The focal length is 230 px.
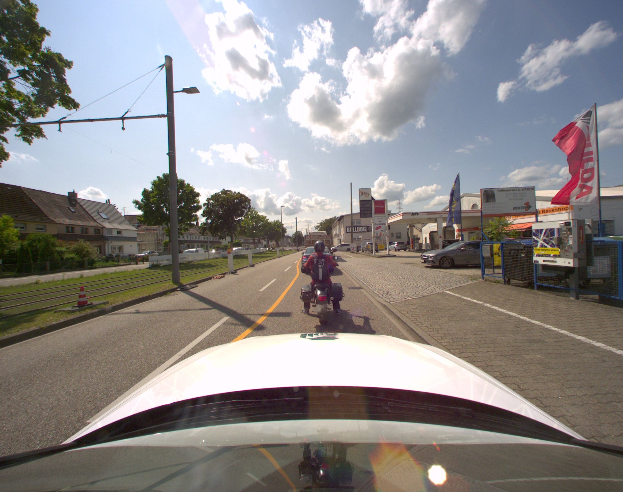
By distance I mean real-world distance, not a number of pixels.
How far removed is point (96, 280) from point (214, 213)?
27.9m

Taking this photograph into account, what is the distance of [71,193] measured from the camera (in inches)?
1419

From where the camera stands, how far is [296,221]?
231 feet

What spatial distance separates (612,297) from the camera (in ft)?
15.5

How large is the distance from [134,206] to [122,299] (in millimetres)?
20494

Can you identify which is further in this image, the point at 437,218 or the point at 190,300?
the point at 437,218

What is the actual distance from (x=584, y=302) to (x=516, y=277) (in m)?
2.05

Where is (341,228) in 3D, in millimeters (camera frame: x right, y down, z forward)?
(6112, -3788, 55008)

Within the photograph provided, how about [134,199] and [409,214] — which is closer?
[134,199]

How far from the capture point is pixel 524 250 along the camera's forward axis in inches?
260

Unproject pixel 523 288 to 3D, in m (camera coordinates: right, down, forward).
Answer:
(5.80, 1.20, 6.52)

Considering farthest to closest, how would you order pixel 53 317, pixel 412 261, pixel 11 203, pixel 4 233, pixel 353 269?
pixel 11 203 → pixel 4 233 → pixel 412 261 → pixel 353 269 → pixel 53 317

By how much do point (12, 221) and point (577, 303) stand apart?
38419 mm

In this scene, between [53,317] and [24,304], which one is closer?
[53,317]

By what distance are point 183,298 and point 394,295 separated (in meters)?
6.61

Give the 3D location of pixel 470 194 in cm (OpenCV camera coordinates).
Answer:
(2240, -709, 3366)

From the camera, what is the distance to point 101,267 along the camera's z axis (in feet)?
82.9

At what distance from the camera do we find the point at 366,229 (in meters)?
49.6

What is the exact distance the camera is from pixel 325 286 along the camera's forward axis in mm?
4684

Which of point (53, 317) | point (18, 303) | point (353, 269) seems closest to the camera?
point (53, 317)

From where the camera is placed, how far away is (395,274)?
10.5m

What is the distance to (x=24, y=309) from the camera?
6.93m

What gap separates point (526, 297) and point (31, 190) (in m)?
50.5
